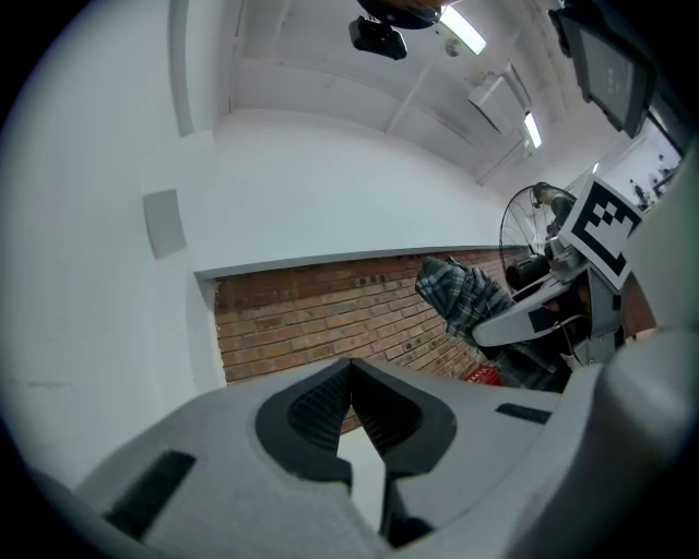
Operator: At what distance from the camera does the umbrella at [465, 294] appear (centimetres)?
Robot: 14.7 cm
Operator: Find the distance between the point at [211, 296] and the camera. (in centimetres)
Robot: 59.3 cm
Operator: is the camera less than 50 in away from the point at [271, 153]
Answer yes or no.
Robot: yes
